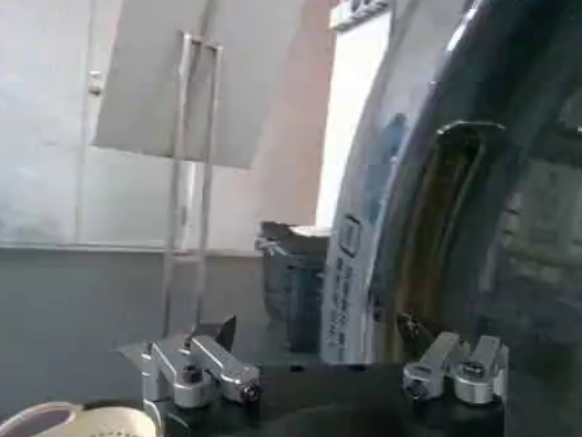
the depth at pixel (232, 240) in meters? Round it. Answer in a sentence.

That's 3.2 m.

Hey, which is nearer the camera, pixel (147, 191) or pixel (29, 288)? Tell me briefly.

pixel (29, 288)

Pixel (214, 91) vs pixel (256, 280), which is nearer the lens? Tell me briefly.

Pixel (214, 91), it seems.

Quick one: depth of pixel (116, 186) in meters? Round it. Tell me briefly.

Depth: 3.1 m.

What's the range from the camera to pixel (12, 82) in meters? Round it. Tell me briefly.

Roughly 2.8 m.

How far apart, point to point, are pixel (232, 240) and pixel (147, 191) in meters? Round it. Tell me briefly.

Around 0.7 m, point to point.

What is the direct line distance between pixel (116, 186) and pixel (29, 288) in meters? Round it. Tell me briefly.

Close to 1.2 m.

